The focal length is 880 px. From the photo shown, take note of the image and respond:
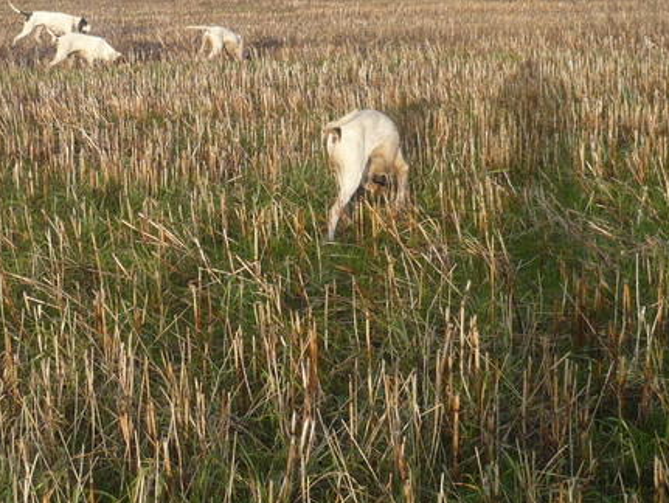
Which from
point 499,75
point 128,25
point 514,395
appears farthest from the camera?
point 128,25

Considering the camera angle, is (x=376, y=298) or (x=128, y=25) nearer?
(x=376, y=298)

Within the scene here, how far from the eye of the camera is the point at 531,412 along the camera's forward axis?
2.76 meters

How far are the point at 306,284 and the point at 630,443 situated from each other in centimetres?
148

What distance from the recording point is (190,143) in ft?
18.4

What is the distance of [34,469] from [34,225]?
2.17m

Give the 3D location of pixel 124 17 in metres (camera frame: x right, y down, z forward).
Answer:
(-3.62, -4.04, 14.64)

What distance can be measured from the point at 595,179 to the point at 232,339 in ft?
8.49

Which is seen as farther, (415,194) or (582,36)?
(582,36)

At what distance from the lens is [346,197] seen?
158 inches

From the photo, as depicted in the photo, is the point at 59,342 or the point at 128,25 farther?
the point at 128,25

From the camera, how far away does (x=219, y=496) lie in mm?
2337

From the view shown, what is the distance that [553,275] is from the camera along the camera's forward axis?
3.80 m

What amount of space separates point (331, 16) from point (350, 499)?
12.6 metres

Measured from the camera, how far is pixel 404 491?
2.12 m

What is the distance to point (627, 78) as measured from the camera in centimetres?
785

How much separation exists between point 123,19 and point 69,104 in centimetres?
780

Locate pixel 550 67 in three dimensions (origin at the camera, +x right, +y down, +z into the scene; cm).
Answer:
(199, -171, 827)

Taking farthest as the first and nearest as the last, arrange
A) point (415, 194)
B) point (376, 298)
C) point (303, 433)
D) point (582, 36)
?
point (582, 36) → point (415, 194) → point (376, 298) → point (303, 433)

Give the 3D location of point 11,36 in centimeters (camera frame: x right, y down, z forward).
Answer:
(-484, -322, 1254)

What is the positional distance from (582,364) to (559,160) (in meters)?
2.50

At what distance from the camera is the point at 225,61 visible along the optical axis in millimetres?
9448

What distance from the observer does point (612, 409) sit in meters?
2.84
